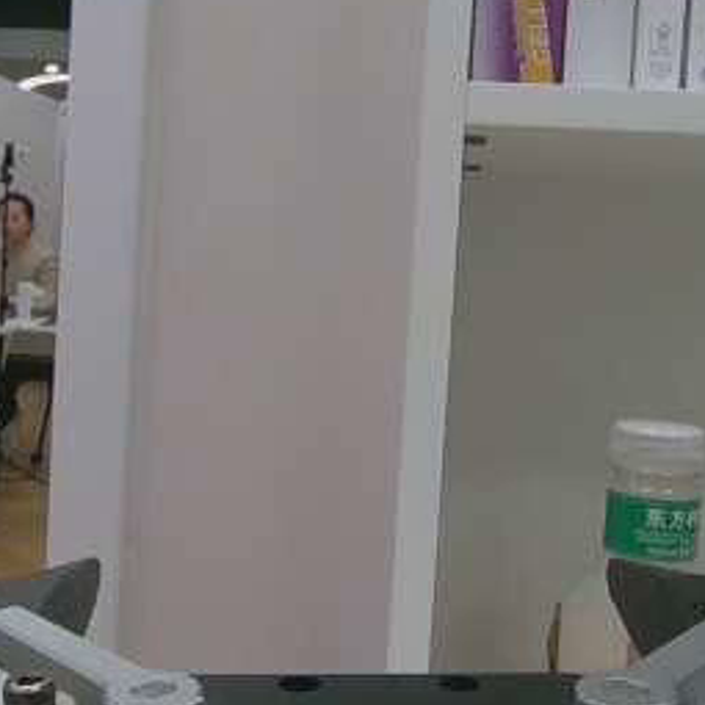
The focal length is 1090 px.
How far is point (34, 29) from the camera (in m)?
6.488
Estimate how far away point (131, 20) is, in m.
0.717
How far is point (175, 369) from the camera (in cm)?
73.8
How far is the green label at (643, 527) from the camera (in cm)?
47.2
